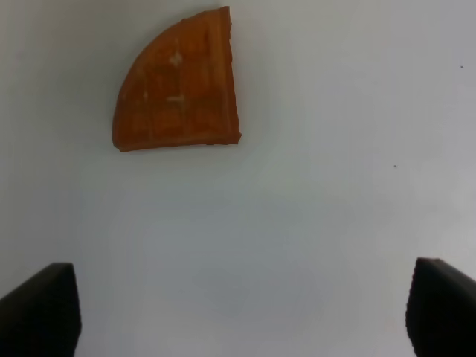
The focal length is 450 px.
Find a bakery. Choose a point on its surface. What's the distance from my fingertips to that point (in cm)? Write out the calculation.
Where the fingertips would meet: pixel (253, 296), depth ≈ 12.0 cm
Bakery: pixel (178, 85), depth ≈ 28.4 cm
Ahead = object depth − fingertip depth = 28.4 − 12.0 = 16.4 cm
Right of the fingertips ≈ -4.1 cm
Down from the fingertips ≈ -9.1 cm
Distance = √(ahead² + right² + down²) = √(16.4² + (-4.1)² + (-9.1)²) = 19.2 cm
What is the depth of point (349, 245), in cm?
31.1
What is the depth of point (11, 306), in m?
0.089
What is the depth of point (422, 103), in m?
0.294
